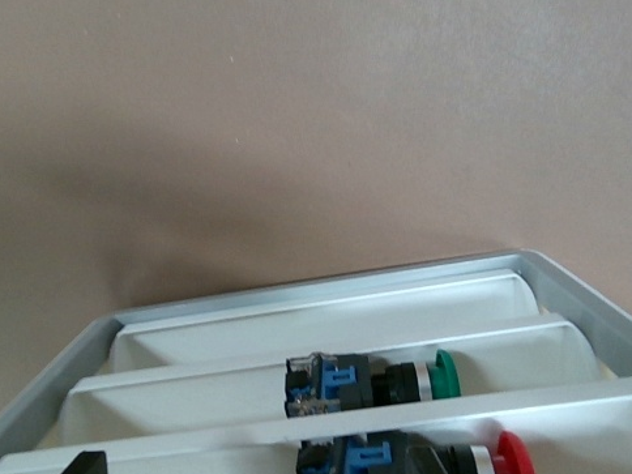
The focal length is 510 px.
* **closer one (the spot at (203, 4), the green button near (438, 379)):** The green button near (438, 379).
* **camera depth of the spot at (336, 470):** 16 cm.
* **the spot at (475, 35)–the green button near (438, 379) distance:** 19 cm.
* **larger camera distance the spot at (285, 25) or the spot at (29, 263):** The spot at (29, 263).
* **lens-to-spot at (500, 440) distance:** 17 cm.
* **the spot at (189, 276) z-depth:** 33 cm.
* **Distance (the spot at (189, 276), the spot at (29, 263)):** 11 cm.
